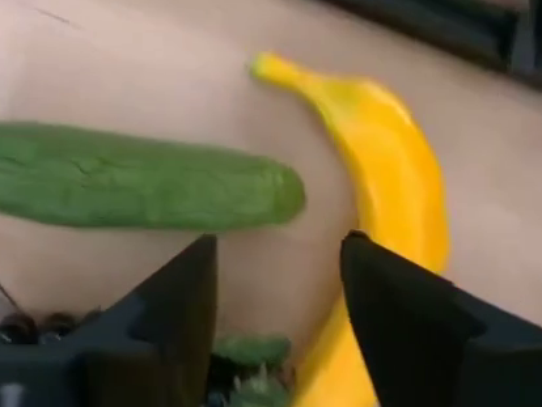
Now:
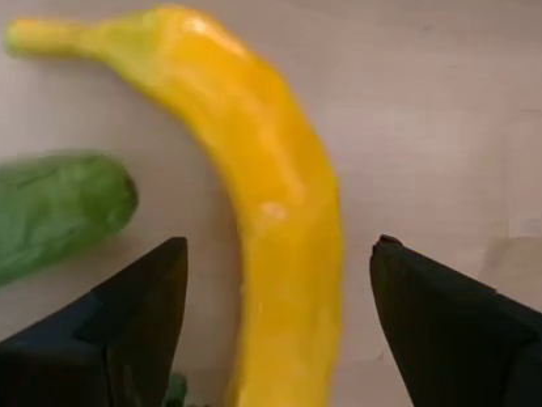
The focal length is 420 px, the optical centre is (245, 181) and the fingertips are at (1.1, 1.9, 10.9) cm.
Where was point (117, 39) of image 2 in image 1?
[330, 93]
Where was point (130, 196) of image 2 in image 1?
[300, 205]
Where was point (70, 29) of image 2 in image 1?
[299, 73]
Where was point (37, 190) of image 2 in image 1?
[249, 179]
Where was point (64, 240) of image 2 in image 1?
[253, 218]
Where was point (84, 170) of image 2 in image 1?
[282, 178]
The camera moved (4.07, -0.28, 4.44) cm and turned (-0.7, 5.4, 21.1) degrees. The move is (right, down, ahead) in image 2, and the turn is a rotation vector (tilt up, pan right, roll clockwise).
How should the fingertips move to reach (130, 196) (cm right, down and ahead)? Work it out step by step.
Same point in image 1: (300, 205)
Lens distortion: small
With the camera's turn undone = (300, 205) rotated by (0.7, -5.4, -21.1) degrees = (265, 186)
Shift in x = 265 − 130 = 135 px
Pixels from centre = 265 − 245 = 20 px
Depth = (focal length × move right − pixels from centre × move ahead) / shift = (420 × 4.07 − 20 × 4.44) / 135 = (1709.4 − 88.8) / 135 = 1620.6 / 135 = 12.0 cm
Right of the camera = (x − centre x) × depth / focal length = (130 − 245) × 12.0 / 420 = -3.3 cm
Down from the camera = (y − centre y) × depth / focal length = (196 − 181) × 12.0 / 420 = 0.4 cm
Offset = (right, down, depth) − fingertips = (-3.3, 0.4, 12.0) − (1.1, 1.9, 10.9) = (-4.4, -1.5, 1.1) cm
Between the fingers? maybe
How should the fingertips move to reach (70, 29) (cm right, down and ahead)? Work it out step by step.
Same point in image 1: (299, 73)
Lens distortion: small
With the camera's turn undone = (299, 73) rotated by (0.7, -5.4, -21.1) degrees = (217, 63)
Shift in x = 217 − 70 = 147 px
Pixels from centre = 217 − 245 = -28 px
Depth = (focal length × move right − pixels from centre × move ahead) / shift = (420 × 4.07 − (-28) × 4.44) / 147 = (1709.4 − (-124.32)) / 147 = 1833.72 / 147 = 12.5 cm
Right of the camera = (x − centre x) × depth / focal length = (70 − 245) × 12.5 / 420 = -5.2 cm
Down from the camera = (y − centre y) × depth / focal length = (29 − 181) × 12.5 / 420 = -4.5 cm
Offset = (right, down, depth) − fingertips = (-5.2, -4.5, 12.5) − (1.1, 1.9, 10.9) = (-6.3, -6.4, 1.6) cm
Between the fingers? no
